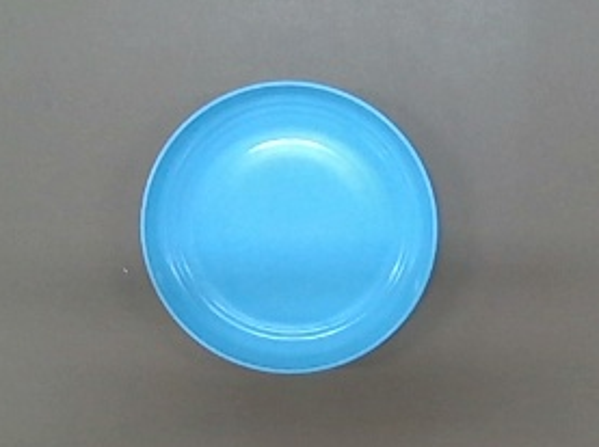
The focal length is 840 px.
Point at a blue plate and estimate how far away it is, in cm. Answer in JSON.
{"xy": [288, 210], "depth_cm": 57.3}
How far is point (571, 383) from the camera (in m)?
0.598
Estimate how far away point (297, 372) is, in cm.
57.0
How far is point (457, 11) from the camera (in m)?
0.556
